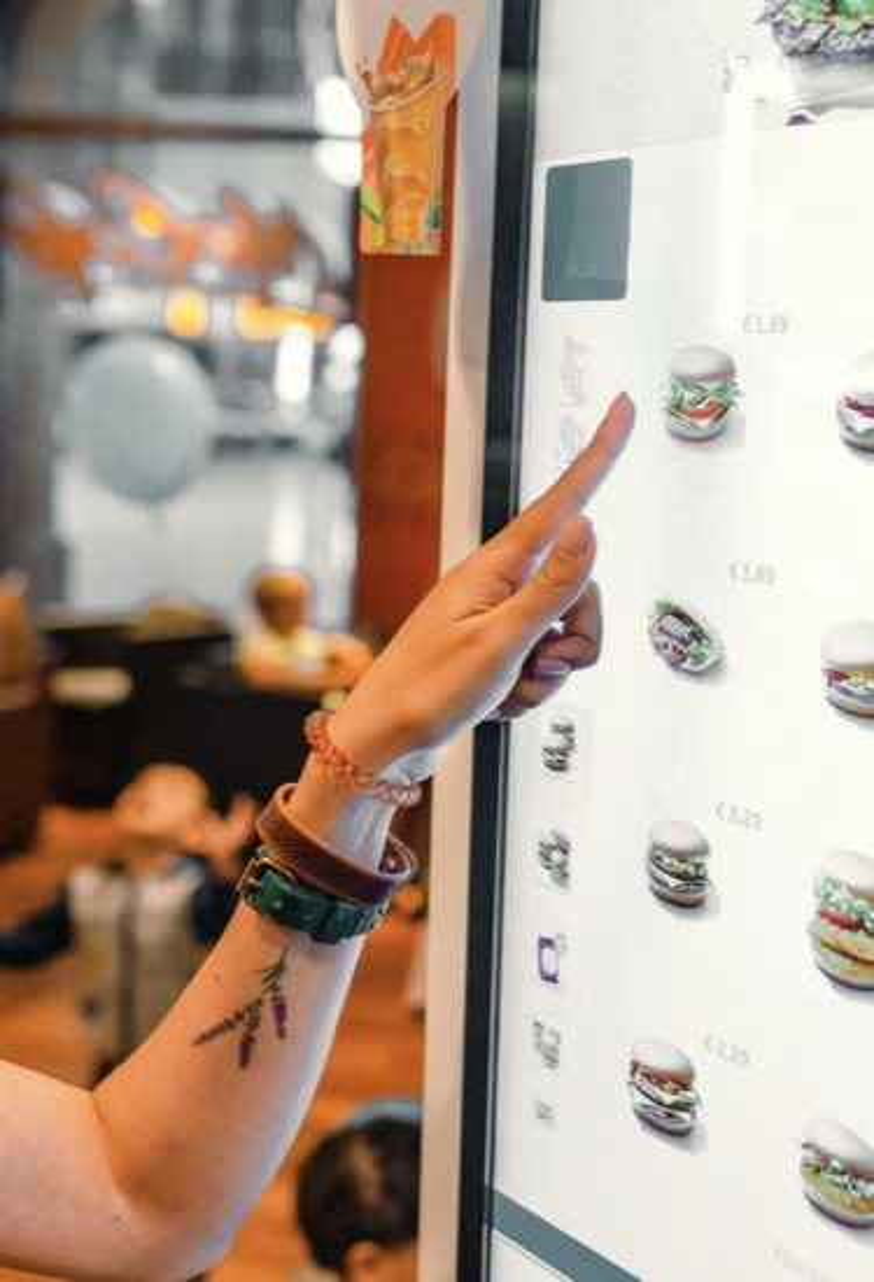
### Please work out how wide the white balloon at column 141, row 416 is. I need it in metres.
0.291 metres.

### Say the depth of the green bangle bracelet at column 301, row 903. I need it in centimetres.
100.9 centimetres.

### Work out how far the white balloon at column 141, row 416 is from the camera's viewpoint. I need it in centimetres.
485.8 centimetres.

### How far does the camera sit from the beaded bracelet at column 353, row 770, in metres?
0.988 metres.

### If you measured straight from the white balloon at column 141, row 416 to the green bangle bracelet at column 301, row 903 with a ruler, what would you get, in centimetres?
391.6 centimetres.

